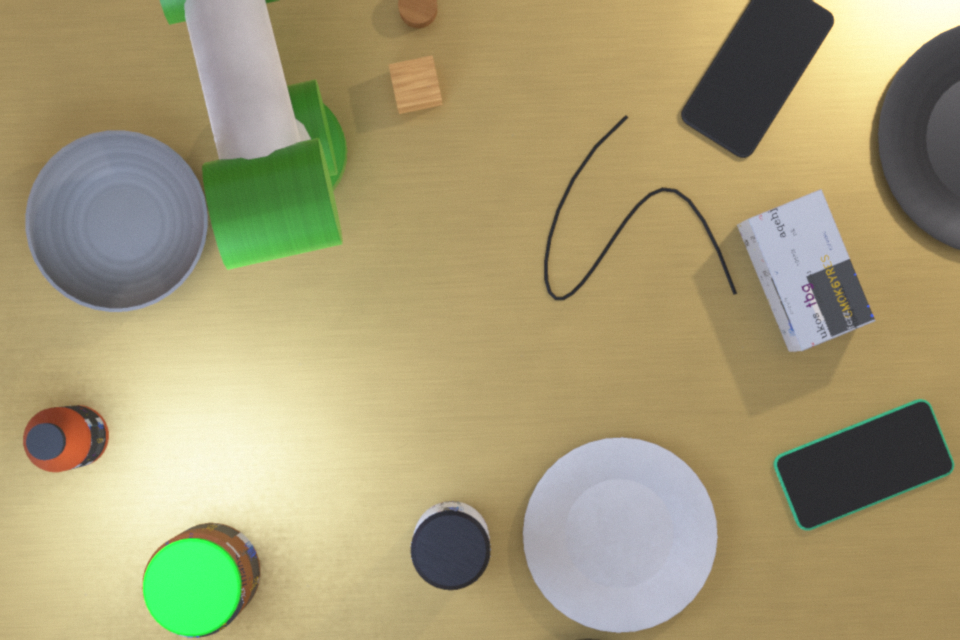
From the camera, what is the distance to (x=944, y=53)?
1.823 m

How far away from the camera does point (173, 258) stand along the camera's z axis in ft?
5.956

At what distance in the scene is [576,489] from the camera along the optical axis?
1.818 m

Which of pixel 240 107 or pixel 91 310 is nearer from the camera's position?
pixel 240 107

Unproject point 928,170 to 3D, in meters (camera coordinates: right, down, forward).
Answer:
(0.395, -0.132, 1.827)

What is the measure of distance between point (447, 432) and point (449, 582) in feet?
0.559

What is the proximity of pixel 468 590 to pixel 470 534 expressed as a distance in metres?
0.136

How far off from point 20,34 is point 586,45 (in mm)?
500

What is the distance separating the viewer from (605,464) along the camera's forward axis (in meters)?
1.815

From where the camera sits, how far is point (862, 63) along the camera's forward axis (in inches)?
72.25

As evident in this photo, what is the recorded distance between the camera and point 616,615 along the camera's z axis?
180.9cm

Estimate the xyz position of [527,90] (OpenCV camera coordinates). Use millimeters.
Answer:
(42, -203, 1833)

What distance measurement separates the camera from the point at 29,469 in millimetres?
1822

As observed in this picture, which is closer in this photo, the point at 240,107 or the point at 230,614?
the point at 240,107

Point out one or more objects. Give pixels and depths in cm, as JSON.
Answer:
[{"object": "bowl", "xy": [116, 221], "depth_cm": 182.4}, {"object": "block", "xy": [415, 84], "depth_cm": 179.3}]

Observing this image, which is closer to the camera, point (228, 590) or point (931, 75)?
point (228, 590)

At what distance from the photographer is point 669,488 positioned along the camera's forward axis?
1816 millimetres

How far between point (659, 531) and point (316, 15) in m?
0.546
